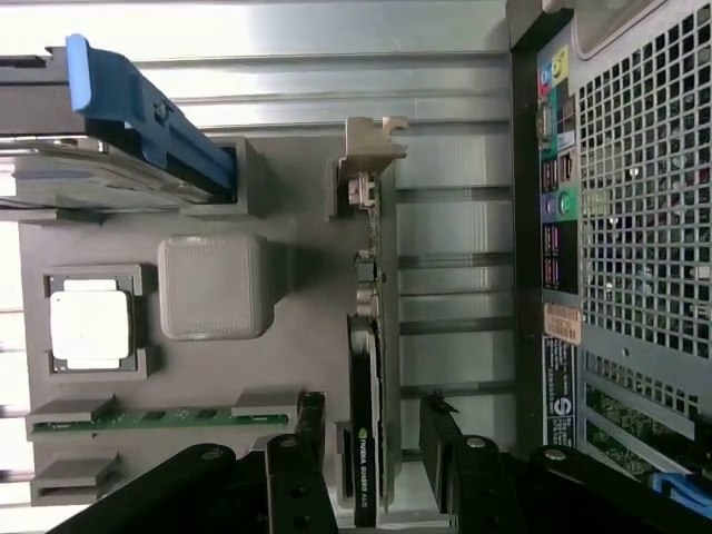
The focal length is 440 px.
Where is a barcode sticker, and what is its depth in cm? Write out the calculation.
Location: (562, 319)
Endpoints: (562, 306), (562, 339)
Size in the image = 339 - 306 = 33 px
Actual size ≈ 1.8 cm
Depth = focal length × actual size / size in the image = 440 × 1.8 / 33 = 24.0 cm
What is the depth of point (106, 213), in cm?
24.4
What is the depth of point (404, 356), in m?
0.267
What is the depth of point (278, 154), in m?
0.254
